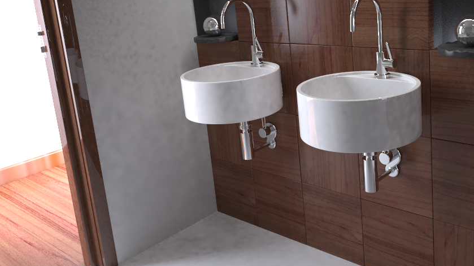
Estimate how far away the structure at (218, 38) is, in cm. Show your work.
Edge pixels: (194, 40), (238, 35)
Actual size: about 21.5 cm
Apparent size = sqrt((238 - 194)^2 + (40 - 35)^2) = 44 px
Focal length: about 500 px
Distance from the camera = focal length * actual size / apparent size = 500 * 21.5 / 44 = 244.3 cm
